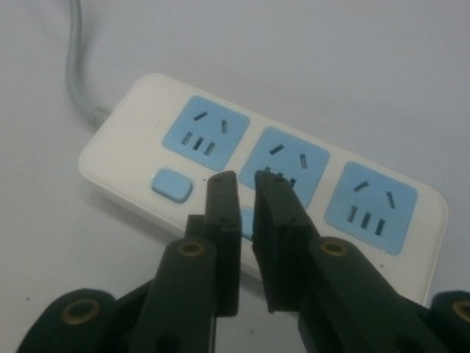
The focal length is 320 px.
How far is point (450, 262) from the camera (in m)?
0.160
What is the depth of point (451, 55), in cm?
21.0
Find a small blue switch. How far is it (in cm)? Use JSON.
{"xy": [172, 186], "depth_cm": 14.6}
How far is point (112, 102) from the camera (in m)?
0.201
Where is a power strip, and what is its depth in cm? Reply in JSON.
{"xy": [176, 136], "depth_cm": 15.7}
